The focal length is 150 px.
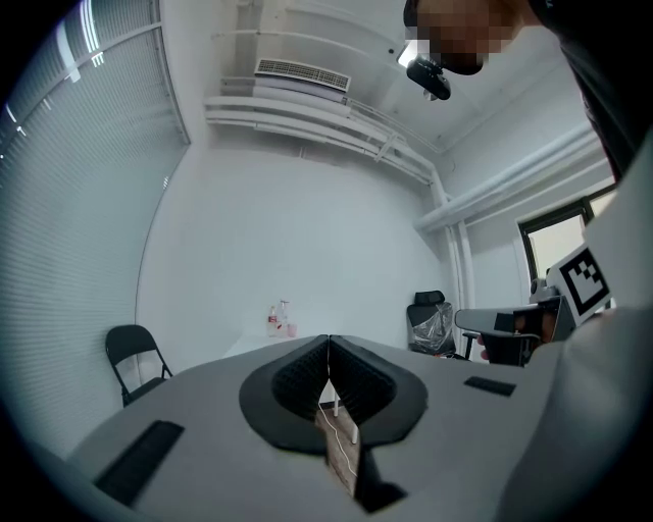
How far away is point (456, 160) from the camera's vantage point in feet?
5.451

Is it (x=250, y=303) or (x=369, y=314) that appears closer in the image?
(x=250, y=303)

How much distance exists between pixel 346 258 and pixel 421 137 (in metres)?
2.039

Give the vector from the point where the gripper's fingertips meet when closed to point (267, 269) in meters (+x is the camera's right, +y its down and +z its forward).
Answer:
(-0.508, 0.032, 1.130)

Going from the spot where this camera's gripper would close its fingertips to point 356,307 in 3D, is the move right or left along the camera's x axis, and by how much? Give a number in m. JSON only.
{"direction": "right", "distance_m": 0.267}

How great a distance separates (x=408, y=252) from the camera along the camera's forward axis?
1.817 meters

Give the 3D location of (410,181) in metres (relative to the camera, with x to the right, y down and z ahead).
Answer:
(1.390, -1.304, 2.251)

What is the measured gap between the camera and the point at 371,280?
1.542m

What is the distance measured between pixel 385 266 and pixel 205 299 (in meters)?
1.731

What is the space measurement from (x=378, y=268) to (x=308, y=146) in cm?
174.7

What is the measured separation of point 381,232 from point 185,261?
1972 mm

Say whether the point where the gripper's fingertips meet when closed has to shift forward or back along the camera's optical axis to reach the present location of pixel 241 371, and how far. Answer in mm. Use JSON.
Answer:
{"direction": "back", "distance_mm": 51}

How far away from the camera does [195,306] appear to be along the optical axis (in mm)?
974

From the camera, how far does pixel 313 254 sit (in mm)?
1402

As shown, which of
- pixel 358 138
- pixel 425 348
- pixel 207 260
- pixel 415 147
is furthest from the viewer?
pixel 415 147

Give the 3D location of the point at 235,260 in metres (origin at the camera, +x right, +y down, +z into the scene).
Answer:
(-0.765, 0.008, 1.168)

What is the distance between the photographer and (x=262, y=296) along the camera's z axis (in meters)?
1.178

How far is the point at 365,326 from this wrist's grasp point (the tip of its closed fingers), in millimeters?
1472

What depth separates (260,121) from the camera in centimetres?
121.4

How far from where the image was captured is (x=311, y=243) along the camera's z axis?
142.3 centimetres

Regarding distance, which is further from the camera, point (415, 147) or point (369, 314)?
point (415, 147)

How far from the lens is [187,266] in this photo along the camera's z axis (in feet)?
3.330

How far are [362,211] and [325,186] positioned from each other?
1.673 ft

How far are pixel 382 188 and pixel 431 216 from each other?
757 millimetres

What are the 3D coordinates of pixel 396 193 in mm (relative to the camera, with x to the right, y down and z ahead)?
(990, -960, 2023)

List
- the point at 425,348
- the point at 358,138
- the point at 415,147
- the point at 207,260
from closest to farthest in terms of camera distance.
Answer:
the point at 207,260, the point at 425,348, the point at 358,138, the point at 415,147
